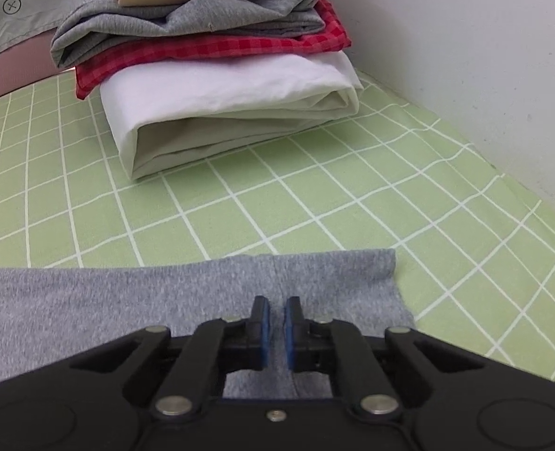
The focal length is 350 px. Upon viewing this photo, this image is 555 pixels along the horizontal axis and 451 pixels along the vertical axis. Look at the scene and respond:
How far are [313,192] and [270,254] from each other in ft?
0.230

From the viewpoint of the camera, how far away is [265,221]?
0.760 ft

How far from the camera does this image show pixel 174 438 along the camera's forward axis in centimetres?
4.7

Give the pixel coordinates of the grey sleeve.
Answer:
[131, 315]

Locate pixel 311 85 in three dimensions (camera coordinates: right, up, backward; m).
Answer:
(0.025, 0.100, -0.237)

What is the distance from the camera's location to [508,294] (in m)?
0.198

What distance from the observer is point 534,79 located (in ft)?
0.730

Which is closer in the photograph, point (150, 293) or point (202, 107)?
point (150, 293)

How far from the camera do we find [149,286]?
18.6 cm

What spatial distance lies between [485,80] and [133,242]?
32.8 centimetres

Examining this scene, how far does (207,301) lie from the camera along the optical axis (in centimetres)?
18.3

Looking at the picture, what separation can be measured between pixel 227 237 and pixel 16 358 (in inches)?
5.96

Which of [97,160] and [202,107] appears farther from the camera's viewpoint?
[97,160]

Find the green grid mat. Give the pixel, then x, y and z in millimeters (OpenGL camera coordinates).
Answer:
(272, 211), at (-3, 9, -238)

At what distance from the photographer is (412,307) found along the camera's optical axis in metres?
0.192

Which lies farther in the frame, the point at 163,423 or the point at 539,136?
the point at 539,136

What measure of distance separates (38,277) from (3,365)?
0.060 m

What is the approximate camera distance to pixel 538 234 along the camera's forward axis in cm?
23.5

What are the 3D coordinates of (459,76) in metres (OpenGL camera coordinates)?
(0.181, 0.147, -0.294)
